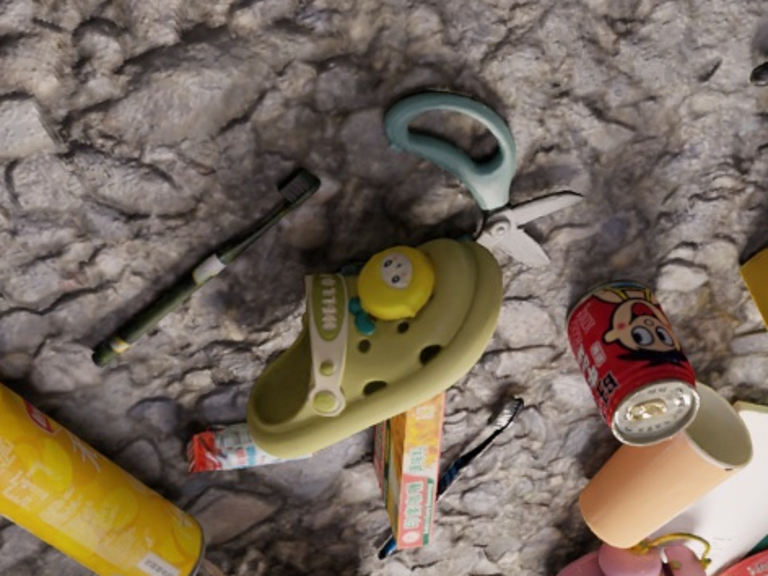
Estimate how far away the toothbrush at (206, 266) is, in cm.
88.3
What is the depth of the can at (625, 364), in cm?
98.2
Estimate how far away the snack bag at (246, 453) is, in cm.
100.3
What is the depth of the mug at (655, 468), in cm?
110.4
